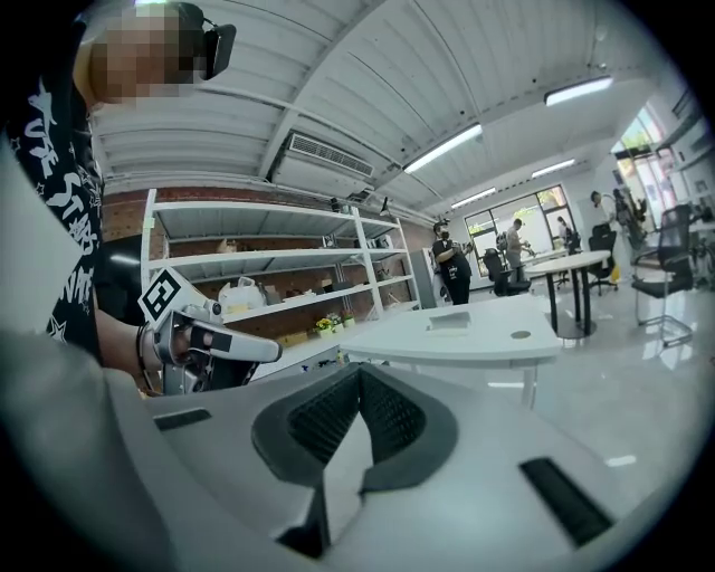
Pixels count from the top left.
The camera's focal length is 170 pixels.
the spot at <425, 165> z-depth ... 2.70 metres.
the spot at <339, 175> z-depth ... 2.13 metres.
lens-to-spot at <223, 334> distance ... 0.15 metres.
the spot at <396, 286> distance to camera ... 3.45 metres.
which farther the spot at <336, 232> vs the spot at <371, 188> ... The spot at <371, 188>.
